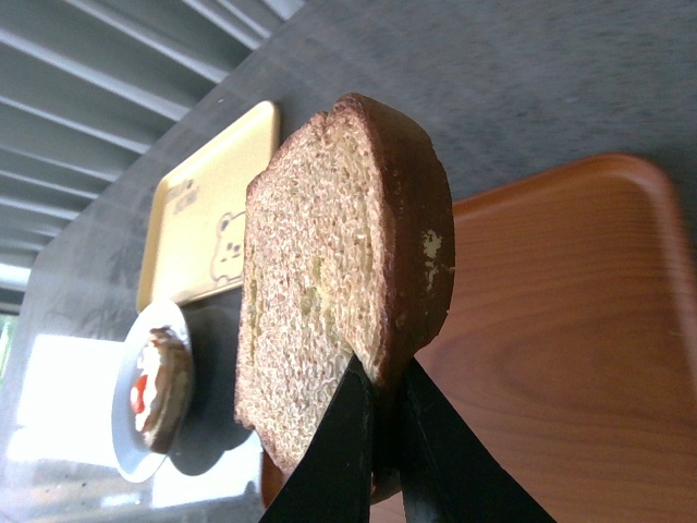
Of pixel column 78, row 411 and pixel column 363, row 19, which lies nearer to the camera?
[1] pixel column 363, row 19
[2] pixel column 78, row 411
-> 1
How far does pixel column 626, row 292 lie from the point of view of this shot?
[1] 21.5 centimeters
[2] 78.9 centimeters
[3] 41.2 centimeters
[4] 11.3 centimeters
-> 1
Find which of pixel column 320, row 196 and pixel column 98, row 117 lies farther from the camera.
[1] pixel column 320, row 196
[2] pixel column 98, row 117
-> 2
